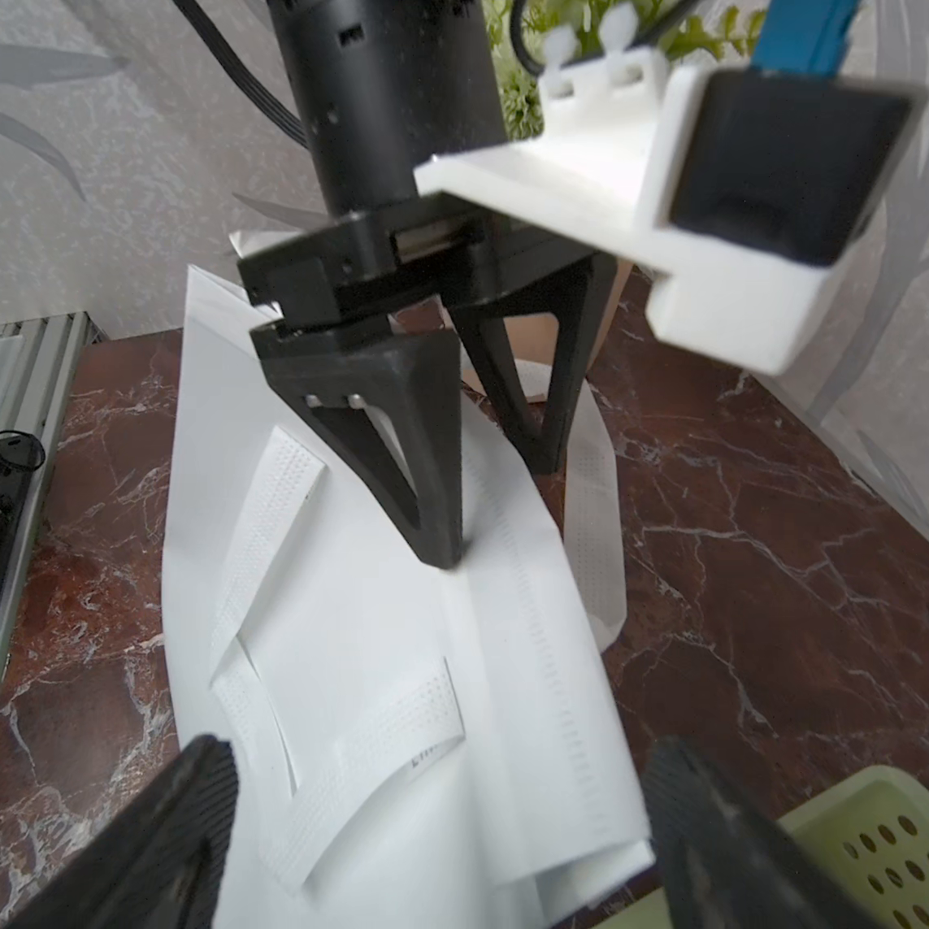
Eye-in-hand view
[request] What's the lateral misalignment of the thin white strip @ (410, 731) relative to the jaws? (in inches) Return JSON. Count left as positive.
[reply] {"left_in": 0.4}
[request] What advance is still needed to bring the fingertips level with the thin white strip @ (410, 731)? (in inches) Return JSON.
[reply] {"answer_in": 2.0}
